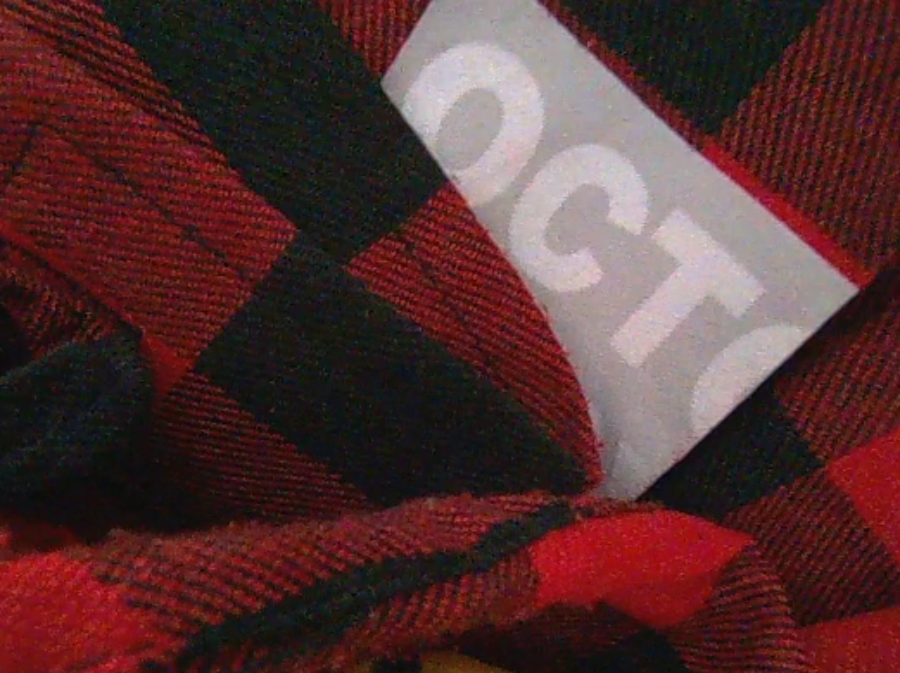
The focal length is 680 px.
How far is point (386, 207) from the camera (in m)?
0.083
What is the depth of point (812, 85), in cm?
7.3
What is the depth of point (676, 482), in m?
0.086
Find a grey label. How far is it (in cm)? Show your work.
Position in the image: (627, 259)
Endpoints: (408, 38), (745, 396)
Span in the image = √((745 − 408)² + (396 − 38)²) = 492 px
Actual span ≈ 6.0 cm
Depth = focal length × actual span / span in the image = 680 × 6.0 / 492 = 8.3 cm
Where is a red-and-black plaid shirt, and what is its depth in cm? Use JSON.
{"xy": [273, 363], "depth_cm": 8.4}
